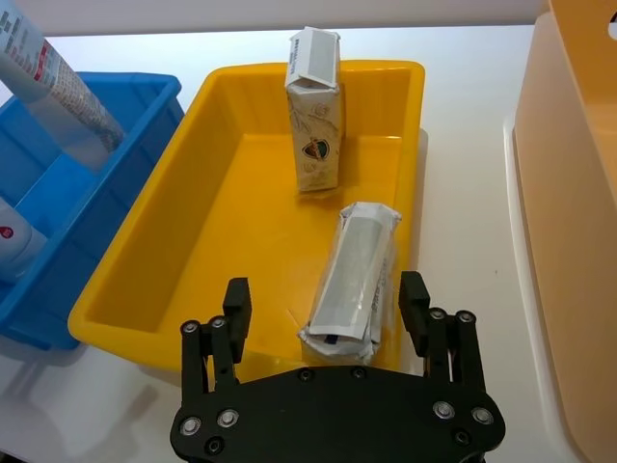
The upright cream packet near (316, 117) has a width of 35 millimeters.
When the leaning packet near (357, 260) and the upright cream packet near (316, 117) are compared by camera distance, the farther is the upright cream packet.
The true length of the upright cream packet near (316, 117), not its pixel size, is 120 millimeters.
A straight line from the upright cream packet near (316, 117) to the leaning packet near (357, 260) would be 130 millimeters long.
